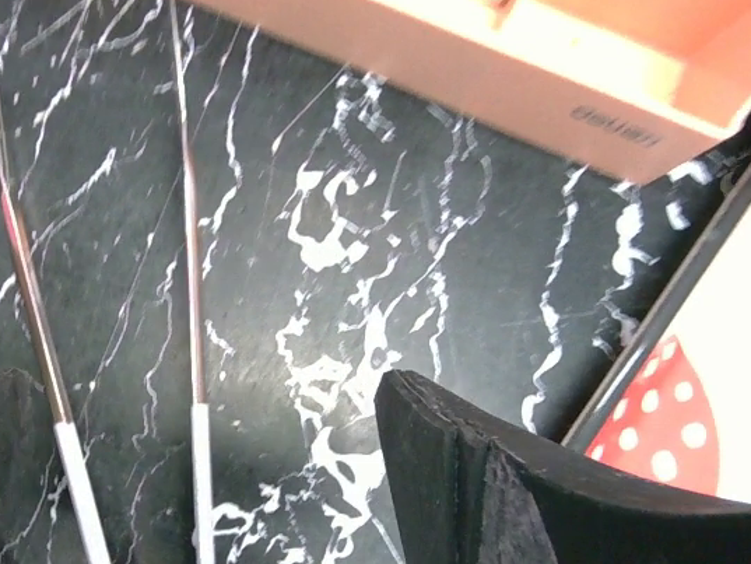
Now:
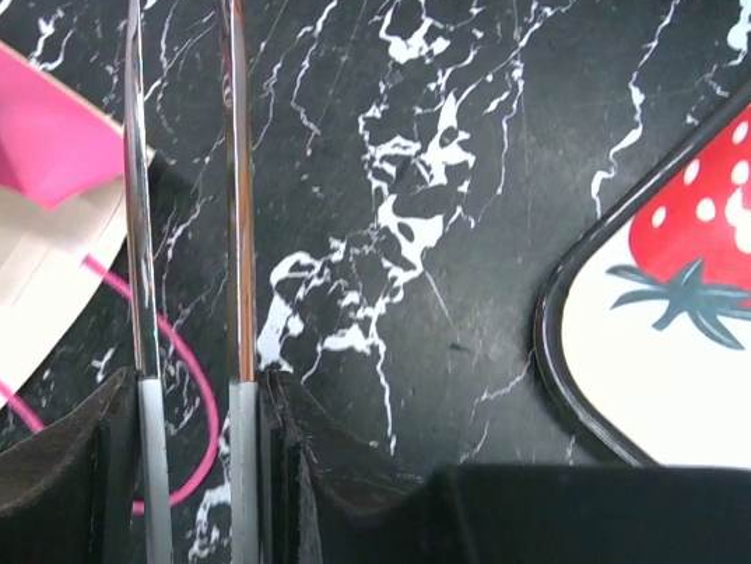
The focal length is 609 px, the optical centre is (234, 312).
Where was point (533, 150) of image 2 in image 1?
[464, 373]
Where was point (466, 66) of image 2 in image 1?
[386, 277]
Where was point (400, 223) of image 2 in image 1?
[338, 461]
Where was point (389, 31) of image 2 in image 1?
[300, 231]
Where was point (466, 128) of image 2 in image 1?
[395, 347]
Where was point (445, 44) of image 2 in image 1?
[362, 250]
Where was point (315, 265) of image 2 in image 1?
[246, 518]
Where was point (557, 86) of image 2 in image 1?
[477, 302]
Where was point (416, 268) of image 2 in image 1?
[362, 514]
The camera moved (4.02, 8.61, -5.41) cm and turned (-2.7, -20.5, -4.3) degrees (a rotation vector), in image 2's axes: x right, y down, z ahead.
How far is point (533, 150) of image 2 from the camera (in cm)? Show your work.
Match in image 1: (464, 373)
Lens distortion: small
With the camera's turn undone = (464, 373) rotated by (2.7, 20.5, 4.3) degrees = (758, 386)
Disparity in y = 386 − 150 = 236 px
Pixels from centre = 386 − 312 = 74 px
Depth = (focal length × move down − pixels from centre × move ahead) / disparity = (609 × 8.61 − 74 × (-5.41)) / 236 = (5243.49 − (-400.34)) / 236 = 5643.83 / 236 = 23.9 cm
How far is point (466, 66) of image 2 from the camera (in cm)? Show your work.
Match in image 1: (386, 277)
Lens distortion: small
With the camera's turn undone = (386, 277) rotated by (2.7, 20.5, 4.3) degrees = (658, 262)
Disparity in y = 262 − 66 = 196 px
Pixels from centre = 262 − 312 = -50 px
Depth = (focal length × move down − pixels from centre × move ahead) / disparity = (609 × 8.61 − (-50) × (-5.41)) / 196 = (5243.49 − 270.5) / 196 = 4972.99 / 196 = 25.4 cm
